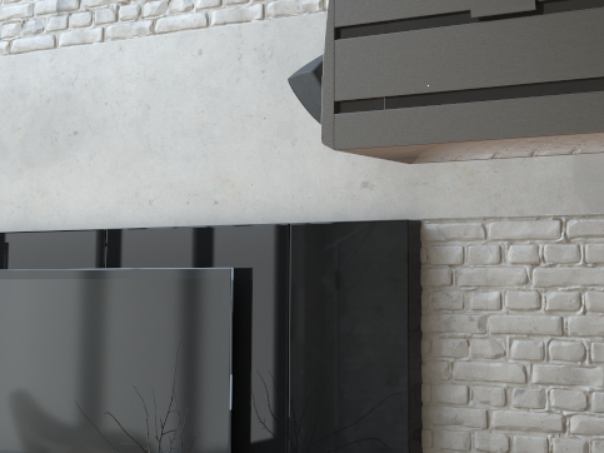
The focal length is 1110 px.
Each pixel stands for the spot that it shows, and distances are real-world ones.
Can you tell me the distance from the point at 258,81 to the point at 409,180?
2.52 feet

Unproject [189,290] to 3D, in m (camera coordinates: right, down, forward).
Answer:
(-0.41, 0.23, 4.15)

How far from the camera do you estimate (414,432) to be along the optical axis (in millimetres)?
3735

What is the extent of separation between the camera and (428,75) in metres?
0.77

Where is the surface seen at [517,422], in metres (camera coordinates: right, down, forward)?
(0.70, 0.63, 3.59)

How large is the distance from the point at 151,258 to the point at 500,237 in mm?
1420

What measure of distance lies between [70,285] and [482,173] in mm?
1753

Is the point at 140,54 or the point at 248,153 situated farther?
the point at 140,54

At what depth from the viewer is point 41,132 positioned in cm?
483

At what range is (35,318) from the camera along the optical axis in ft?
15.0

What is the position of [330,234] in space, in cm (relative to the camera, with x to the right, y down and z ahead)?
(10, 3, 390)

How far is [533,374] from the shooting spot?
11.7 ft

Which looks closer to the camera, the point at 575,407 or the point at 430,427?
the point at 575,407

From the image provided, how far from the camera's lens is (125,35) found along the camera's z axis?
4.60 meters

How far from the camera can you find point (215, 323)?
4.08 metres

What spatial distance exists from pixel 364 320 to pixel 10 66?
2143 mm

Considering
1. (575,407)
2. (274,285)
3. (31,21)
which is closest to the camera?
(575,407)

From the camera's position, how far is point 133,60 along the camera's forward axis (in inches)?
180

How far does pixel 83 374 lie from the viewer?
14.5 feet

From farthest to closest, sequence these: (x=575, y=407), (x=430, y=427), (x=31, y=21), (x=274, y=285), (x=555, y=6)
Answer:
(x=31, y=21)
(x=274, y=285)
(x=430, y=427)
(x=575, y=407)
(x=555, y=6)

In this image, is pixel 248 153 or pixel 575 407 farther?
pixel 248 153

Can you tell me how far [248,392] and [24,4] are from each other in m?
2.07

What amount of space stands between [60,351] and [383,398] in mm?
1421
